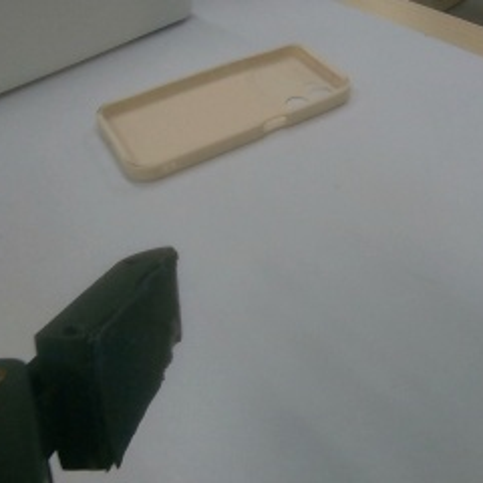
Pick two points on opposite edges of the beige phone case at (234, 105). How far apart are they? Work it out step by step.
True size ≈ 17.1 cm
Edges: (111, 148), (334, 72)
Apparent size = √((334 - 111)² + (148 - 72)²) = 236 px
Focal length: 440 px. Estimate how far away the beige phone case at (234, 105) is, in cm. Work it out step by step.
Depth = focal length · true size / apparent size = 440 · 17.1 / 236 = 31.9 cm
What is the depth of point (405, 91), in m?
0.331
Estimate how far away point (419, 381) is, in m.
0.192
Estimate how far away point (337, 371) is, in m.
0.195
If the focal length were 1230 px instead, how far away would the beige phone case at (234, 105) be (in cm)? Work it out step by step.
Depth = focal length · true size / apparent size = 1230 · 17.1 / 236 = 89.1 cm
